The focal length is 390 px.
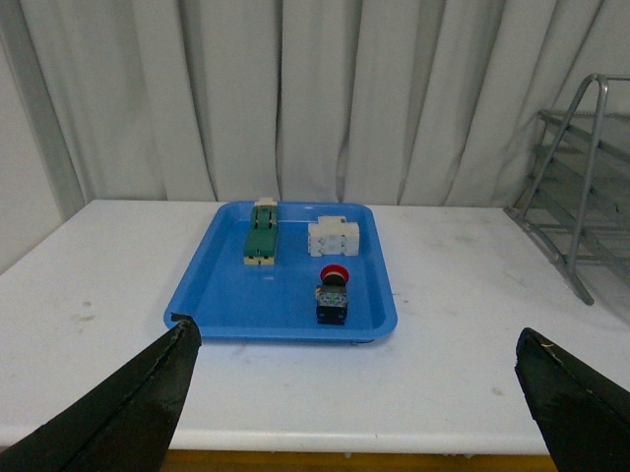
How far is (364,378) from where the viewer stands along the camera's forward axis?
409mm

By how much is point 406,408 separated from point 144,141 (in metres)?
0.595

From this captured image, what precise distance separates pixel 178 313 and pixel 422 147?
48.0 cm

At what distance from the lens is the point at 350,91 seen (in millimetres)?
631

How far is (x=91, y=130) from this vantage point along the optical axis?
0.668 meters

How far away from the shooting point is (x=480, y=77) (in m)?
0.621

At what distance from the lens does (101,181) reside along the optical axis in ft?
2.377

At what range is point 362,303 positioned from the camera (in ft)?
1.653

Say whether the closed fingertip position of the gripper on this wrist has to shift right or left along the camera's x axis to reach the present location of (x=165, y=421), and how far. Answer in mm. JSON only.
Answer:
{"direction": "left", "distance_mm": 41}

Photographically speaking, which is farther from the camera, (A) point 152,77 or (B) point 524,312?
(A) point 152,77

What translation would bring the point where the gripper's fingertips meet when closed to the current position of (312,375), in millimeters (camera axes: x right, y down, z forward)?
(-11, 119, 310)

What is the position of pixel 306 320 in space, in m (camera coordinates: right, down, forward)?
(-0.010, 0.095, 0.479)

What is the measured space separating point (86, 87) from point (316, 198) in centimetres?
42.3

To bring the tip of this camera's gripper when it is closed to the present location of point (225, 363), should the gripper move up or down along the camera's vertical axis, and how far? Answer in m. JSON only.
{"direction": "down", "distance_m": 0.110}

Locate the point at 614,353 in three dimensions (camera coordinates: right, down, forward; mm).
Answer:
(343, 128, 445)

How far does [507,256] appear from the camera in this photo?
611 mm

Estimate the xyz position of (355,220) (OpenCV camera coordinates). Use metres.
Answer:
(0.069, -0.036, 0.667)

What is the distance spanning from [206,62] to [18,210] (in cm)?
36.5

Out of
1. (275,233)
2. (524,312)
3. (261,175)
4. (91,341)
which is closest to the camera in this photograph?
(91,341)

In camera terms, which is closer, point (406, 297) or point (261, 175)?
point (406, 297)

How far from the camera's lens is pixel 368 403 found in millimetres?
383

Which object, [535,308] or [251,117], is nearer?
[535,308]

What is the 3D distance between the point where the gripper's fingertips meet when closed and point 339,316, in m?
0.362

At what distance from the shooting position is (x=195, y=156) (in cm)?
69.1

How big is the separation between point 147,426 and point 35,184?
69.5 centimetres

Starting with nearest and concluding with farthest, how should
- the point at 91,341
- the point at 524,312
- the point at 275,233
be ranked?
the point at 91,341 → the point at 524,312 → the point at 275,233

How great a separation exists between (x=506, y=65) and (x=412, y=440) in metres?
0.548
